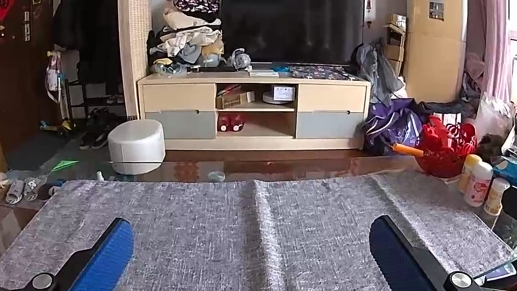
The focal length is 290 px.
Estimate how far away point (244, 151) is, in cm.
184.4
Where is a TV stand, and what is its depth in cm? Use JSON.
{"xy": [327, 111], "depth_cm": 179.3}
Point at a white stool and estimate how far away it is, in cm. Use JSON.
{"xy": [135, 143], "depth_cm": 135.3}
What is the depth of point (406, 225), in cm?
51.2
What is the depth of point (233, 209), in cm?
58.8
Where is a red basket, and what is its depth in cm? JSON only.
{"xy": [445, 145], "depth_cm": 68.0}
